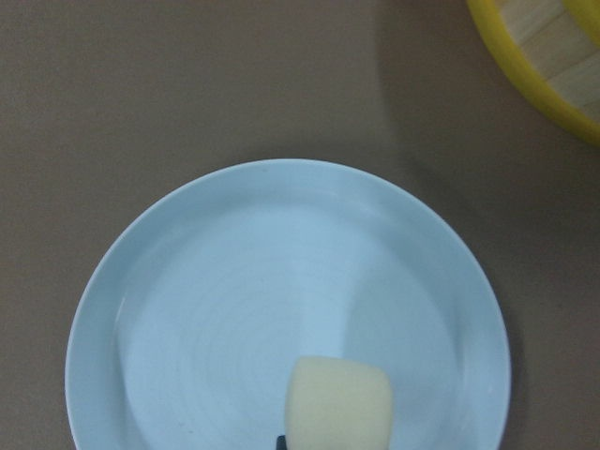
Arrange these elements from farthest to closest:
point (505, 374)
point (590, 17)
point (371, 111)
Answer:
point (371, 111) > point (505, 374) > point (590, 17)

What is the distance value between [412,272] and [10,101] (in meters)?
0.199

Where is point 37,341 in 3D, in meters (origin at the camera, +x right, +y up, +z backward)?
(-0.121, -0.053, -0.200)

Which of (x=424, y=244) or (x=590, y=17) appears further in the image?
(x=424, y=244)

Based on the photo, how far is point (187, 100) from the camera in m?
0.199

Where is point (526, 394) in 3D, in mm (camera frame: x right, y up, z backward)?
(103, -76, -198)

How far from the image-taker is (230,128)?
0.653ft

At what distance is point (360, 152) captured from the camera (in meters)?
0.199

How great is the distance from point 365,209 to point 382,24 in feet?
0.279

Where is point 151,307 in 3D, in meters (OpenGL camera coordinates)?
(-0.067, -0.036, -0.195)

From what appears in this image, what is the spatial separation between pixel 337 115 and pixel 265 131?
3.3 centimetres

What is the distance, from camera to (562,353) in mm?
198

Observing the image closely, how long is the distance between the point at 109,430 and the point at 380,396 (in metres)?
0.125

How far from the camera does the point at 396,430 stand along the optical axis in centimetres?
19.6

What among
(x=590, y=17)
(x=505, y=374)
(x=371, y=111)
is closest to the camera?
(x=590, y=17)

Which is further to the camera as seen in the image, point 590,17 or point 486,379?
point 486,379

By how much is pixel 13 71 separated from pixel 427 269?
0.208m

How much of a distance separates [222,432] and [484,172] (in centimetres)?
16.7

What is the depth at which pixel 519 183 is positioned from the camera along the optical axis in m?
0.198

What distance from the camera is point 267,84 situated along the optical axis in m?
0.199

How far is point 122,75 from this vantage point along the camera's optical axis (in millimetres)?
199

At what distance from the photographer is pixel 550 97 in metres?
0.185
